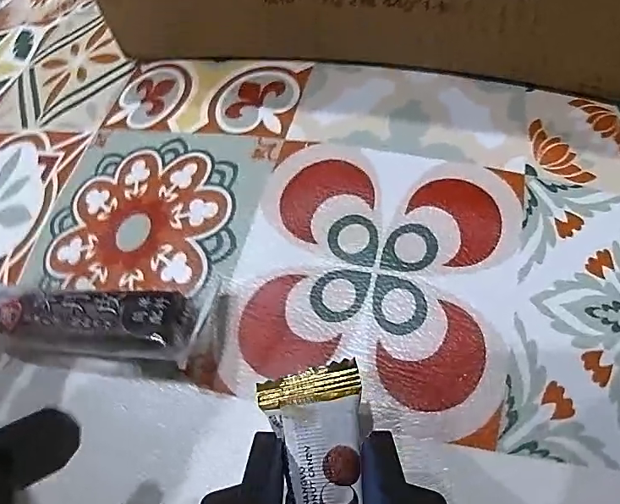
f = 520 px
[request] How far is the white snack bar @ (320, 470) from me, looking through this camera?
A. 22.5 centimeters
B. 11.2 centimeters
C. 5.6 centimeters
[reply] B
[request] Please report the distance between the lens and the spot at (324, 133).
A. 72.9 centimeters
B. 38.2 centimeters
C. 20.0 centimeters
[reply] C
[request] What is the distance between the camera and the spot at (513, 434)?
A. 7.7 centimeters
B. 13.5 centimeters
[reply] B
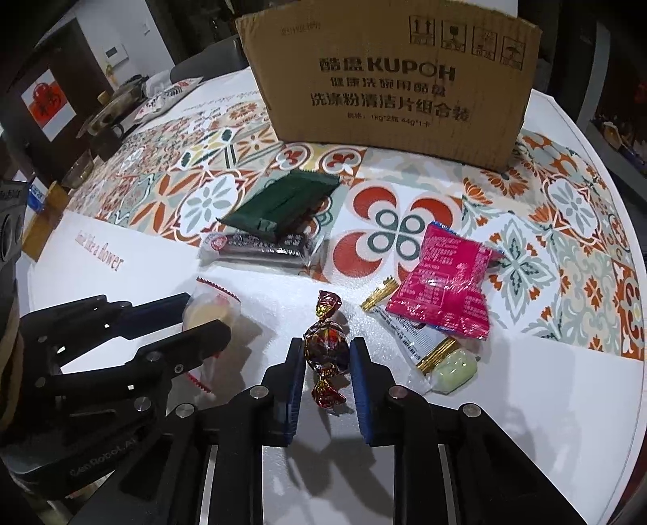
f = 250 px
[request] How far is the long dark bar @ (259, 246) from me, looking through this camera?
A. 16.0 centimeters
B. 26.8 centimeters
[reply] A
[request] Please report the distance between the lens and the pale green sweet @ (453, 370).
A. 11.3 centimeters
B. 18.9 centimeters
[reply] A
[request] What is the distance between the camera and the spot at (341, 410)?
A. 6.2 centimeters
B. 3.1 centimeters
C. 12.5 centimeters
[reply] C
